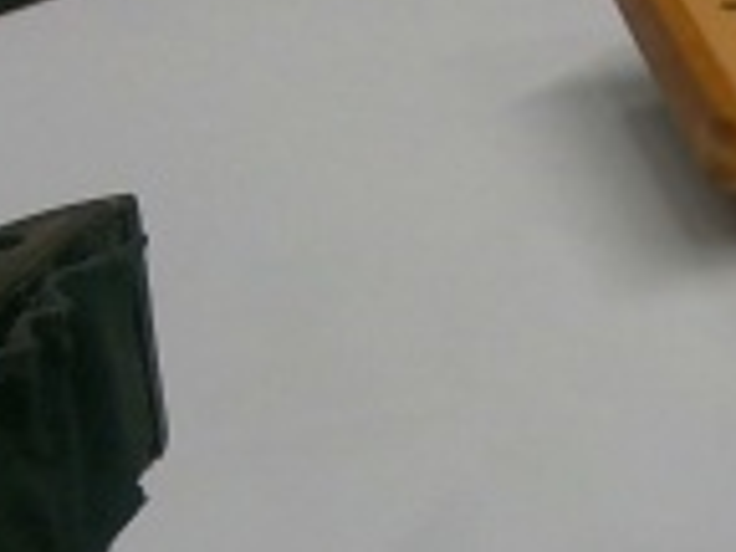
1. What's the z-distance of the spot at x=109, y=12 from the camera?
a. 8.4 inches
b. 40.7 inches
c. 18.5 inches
c. 18.5 inches
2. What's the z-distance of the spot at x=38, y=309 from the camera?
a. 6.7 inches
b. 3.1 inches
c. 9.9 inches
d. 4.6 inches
b. 3.1 inches
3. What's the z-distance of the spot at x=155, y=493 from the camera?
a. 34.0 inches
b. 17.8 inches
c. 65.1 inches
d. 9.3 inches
d. 9.3 inches
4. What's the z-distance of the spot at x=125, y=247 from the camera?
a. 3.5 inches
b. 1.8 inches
a. 3.5 inches
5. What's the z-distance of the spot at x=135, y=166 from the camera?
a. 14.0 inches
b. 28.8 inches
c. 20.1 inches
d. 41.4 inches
a. 14.0 inches
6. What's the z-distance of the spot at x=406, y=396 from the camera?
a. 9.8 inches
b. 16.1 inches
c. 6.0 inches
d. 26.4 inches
a. 9.8 inches
